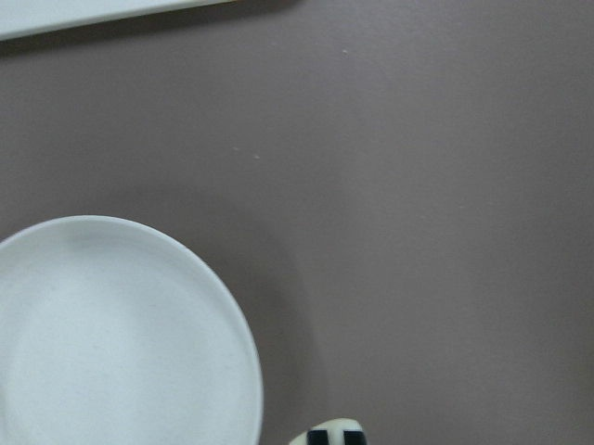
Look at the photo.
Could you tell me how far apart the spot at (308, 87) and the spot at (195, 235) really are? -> Approximately 119 mm.
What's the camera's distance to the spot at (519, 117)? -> Looks like 265 mm.
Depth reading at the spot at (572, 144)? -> Its depth is about 263 mm.
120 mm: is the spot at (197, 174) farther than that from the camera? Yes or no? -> Yes
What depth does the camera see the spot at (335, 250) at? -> Somewhere near 266 mm.
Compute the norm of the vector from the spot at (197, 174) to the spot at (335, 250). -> Straight line: 100 mm.
